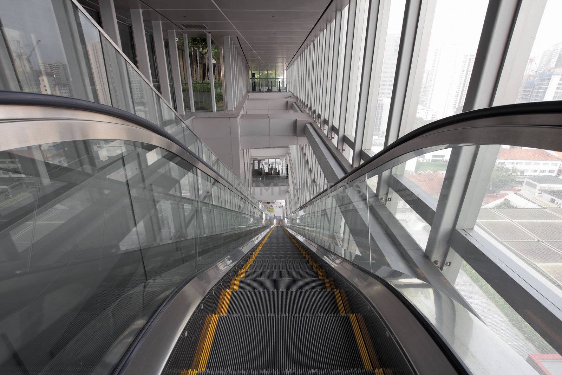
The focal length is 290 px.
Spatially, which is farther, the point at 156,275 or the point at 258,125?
the point at 258,125

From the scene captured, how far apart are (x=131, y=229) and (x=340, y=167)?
664 cm

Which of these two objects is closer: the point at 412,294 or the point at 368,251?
the point at 412,294

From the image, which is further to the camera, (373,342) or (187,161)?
(187,161)

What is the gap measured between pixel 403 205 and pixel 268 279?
4.88 ft

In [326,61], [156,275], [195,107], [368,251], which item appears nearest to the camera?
[156,275]

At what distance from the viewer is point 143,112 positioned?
4113mm

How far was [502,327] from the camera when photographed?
1.20 meters

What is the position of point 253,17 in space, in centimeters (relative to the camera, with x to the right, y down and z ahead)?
(-95, -579, 980)

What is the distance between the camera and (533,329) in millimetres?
1060

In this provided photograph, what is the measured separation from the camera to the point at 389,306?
149 centimetres

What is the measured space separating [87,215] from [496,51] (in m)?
3.58

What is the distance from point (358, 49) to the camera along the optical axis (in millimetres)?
7469

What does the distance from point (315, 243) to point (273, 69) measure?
32.1 meters

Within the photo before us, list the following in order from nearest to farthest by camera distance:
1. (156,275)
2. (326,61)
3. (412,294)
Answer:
(412,294), (156,275), (326,61)

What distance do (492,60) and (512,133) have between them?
240 cm

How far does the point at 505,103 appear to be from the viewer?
3.06m

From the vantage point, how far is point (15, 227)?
104 centimetres

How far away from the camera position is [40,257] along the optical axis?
1.15 m

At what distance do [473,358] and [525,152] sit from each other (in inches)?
34.6

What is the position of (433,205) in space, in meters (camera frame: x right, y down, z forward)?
(1.00, 0.11, 1.88)

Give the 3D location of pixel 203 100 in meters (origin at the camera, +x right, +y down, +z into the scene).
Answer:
(-3.72, -4.16, 13.76)

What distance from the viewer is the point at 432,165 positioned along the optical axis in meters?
1.92
